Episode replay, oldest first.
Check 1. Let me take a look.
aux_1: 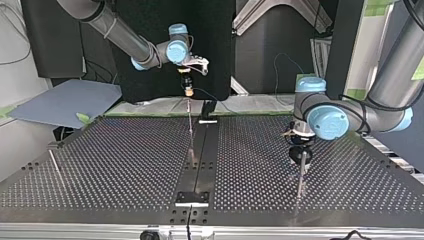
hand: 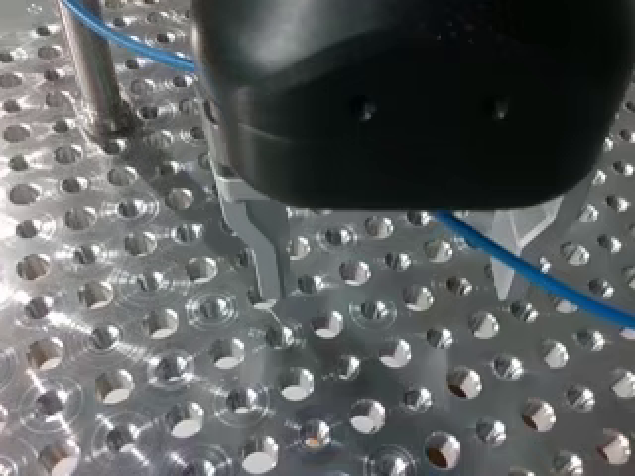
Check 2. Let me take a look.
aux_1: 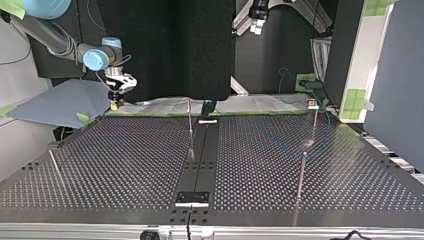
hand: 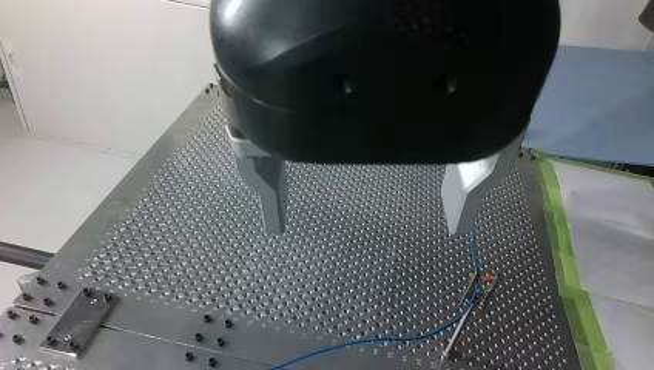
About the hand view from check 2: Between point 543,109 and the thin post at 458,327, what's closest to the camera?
The nearer to the camera, of point 543,109 and the thin post at 458,327, is the thin post at 458,327.
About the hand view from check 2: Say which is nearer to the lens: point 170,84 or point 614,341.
From the camera's viewpoint, the closer of point 170,84 and point 614,341 is point 614,341.
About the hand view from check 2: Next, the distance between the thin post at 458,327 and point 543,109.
Going straight from the thin post at 458,327 to point 543,109 covers 867 mm.
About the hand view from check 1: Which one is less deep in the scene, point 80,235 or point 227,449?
Weighing point 80,235 against point 227,449 for camera distance, the nearer is point 227,449.
